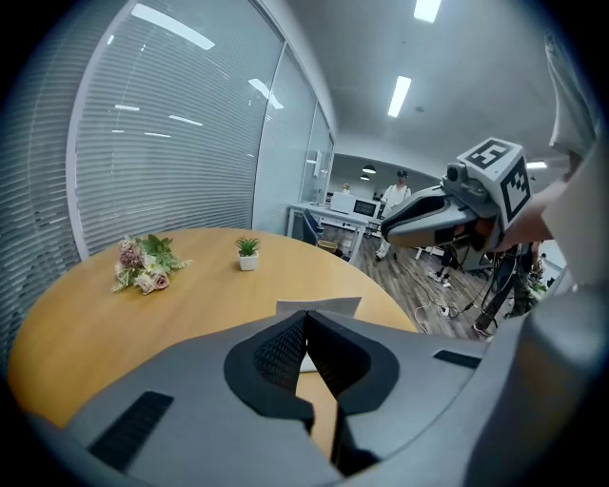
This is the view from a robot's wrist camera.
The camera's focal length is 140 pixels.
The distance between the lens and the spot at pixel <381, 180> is 4.17m.
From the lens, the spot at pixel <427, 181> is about 3.60m away.
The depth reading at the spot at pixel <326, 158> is 3.09m.
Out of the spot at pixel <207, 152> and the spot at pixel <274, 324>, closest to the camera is the spot at pixel <274, 324>.
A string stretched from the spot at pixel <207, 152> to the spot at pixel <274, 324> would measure 0.95m.
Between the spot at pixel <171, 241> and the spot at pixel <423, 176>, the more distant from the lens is the spot at pixel <423, 176>.
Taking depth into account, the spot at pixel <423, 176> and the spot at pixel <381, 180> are 1.44m apart.
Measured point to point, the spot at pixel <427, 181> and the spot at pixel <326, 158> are 3.49m apart.
